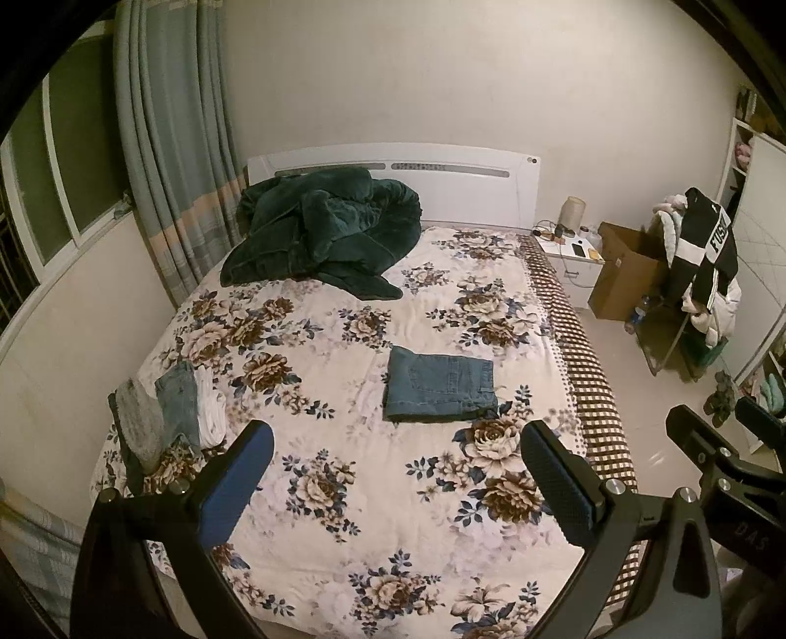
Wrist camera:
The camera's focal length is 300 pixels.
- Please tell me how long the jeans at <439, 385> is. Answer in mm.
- About 316 millimeters.
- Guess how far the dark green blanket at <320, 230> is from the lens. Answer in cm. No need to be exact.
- That's 115 centimeters.
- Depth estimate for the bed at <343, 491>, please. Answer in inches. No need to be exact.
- Roughly 25 inches.
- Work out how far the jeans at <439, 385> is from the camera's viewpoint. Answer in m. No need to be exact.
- Close to 0.83 meters.
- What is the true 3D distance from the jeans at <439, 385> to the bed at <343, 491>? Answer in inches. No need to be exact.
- I get 15 inches.
